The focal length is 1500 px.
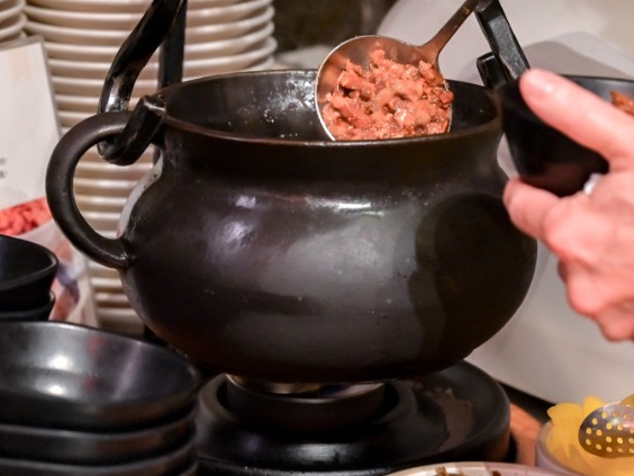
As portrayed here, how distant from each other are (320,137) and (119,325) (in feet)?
1.40

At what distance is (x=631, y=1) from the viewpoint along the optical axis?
1.46m

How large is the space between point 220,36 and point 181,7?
0.36 m

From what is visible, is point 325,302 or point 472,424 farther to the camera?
point 472,424

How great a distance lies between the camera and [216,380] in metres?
1.31

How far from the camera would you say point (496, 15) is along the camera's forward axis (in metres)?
1.25

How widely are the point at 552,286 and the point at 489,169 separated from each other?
0.29m

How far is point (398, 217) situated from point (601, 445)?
24cm

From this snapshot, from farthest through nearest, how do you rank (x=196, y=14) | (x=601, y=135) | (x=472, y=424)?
(x=196, y=14), (x=472, y=424), (x=601, y=135)

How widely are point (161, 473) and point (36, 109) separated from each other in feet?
1.95

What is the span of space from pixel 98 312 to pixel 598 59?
0.57 metres

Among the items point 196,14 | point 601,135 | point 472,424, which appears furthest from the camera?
point 196,14

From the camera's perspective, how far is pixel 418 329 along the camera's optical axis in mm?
1071

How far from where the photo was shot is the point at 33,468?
0.90 meters

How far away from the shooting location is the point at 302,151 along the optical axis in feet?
3.40

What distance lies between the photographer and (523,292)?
1141 mm

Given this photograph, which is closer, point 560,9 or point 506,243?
point 506,243

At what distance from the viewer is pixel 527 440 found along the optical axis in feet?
4.56

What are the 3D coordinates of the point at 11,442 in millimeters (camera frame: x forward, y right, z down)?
(905, -182, 122)

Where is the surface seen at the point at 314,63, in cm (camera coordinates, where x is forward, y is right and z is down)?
(192, 0, -22)

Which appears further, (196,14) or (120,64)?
(196,14)

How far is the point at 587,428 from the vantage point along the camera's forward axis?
3.69 feet

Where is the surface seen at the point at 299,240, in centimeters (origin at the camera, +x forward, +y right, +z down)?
(105, -1, 0)
